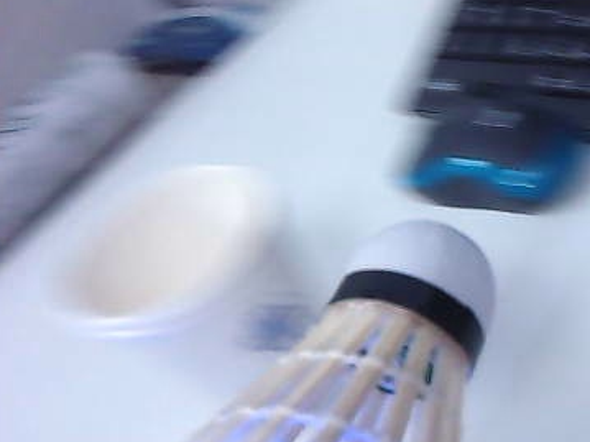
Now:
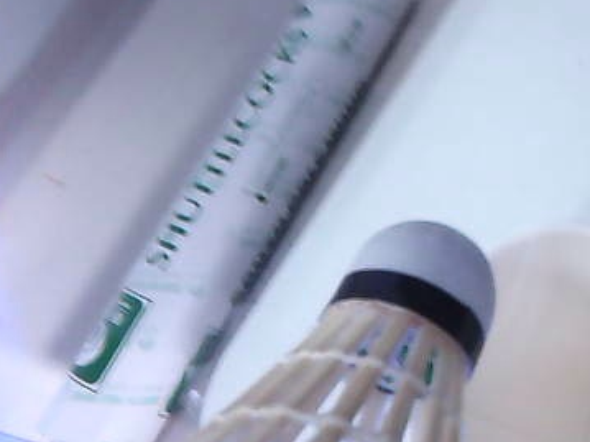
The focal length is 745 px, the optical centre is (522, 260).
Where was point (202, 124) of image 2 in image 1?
out of view
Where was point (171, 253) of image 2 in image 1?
out of view
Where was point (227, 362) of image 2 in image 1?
out of view
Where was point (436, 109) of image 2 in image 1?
[150, 176]
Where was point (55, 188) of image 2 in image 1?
out of view
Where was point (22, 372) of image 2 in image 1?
out of view
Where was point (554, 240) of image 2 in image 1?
[203, 175]
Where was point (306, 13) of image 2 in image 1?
[41, 104]
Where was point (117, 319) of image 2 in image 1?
out of view
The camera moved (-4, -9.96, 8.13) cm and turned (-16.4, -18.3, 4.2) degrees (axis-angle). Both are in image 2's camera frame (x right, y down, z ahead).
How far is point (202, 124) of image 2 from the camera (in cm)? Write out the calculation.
Same point in image 1: out of view, so can't triangulate
Depth ~ 60.2 cm
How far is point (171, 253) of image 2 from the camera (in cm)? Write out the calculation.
Same point in image 1: out of view, so can't triangulate
Depth ~ 49.2 cm
